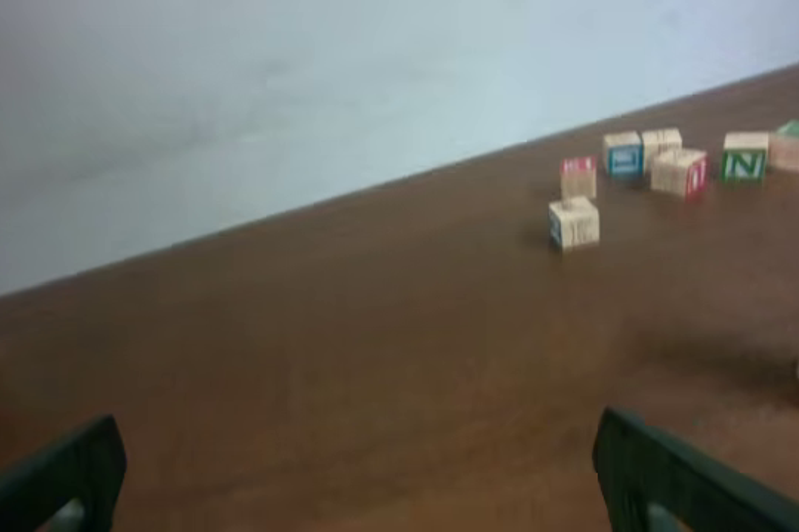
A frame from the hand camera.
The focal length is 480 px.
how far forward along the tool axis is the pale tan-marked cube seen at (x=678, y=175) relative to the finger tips 333 millimetres
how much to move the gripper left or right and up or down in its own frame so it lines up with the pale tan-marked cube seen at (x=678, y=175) 272 millimetres to the right; 37 millimetres down
